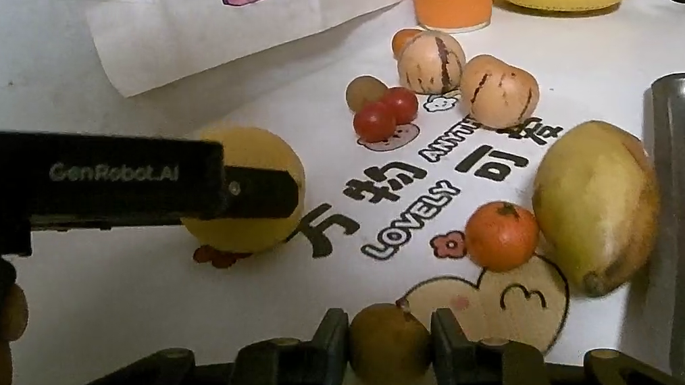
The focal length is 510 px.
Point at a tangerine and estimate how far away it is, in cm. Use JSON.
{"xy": [502, 234], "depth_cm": 19.0}
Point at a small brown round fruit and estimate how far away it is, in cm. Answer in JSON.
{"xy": [390, 355], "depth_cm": 11.8}
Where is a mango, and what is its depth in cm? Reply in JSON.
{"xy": [597, 203], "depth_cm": 16.5}
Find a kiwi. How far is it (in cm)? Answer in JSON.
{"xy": [365, 92], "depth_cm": 32.5}
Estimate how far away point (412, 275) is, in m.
0.206
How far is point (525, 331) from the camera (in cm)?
17.4
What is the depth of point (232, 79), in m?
0.360
